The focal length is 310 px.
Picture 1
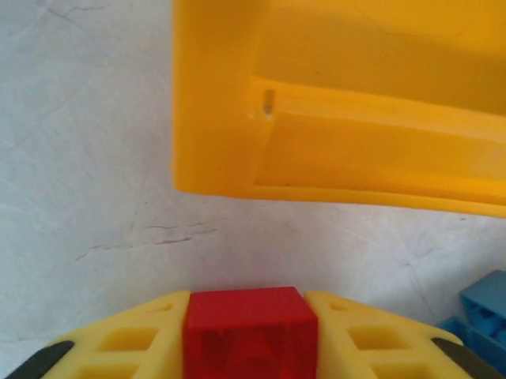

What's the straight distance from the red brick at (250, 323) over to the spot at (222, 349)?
0.3 inches
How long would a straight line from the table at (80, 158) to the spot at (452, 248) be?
5.0 inches
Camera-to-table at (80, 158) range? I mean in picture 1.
3.3 inches
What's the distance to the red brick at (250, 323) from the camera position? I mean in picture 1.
2.8 inches
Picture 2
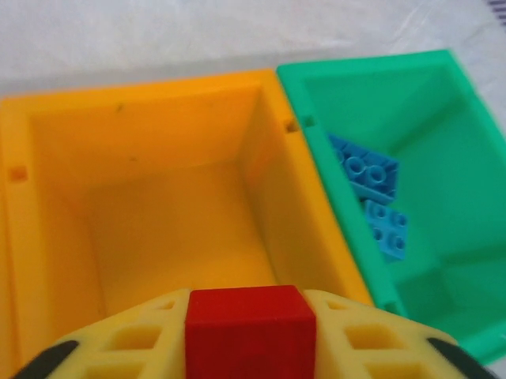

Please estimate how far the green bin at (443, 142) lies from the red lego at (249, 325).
7.6 inches
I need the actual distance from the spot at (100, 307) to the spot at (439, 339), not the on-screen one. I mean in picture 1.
3.4 inches
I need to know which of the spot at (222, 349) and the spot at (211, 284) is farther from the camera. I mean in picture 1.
the spot at (211, 284)
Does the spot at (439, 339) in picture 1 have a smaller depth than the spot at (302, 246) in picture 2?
yes
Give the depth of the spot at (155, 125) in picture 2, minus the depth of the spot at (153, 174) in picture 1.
2.8 inches
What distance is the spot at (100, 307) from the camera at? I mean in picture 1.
3.5 inches
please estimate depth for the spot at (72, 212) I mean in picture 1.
3.3 inches
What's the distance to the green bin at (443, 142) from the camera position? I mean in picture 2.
7.9 inches
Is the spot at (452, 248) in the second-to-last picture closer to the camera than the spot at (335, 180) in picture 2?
yes
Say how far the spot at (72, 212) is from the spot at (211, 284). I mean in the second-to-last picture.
1.8 inches
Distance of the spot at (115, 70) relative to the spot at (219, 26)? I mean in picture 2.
3.8 inches
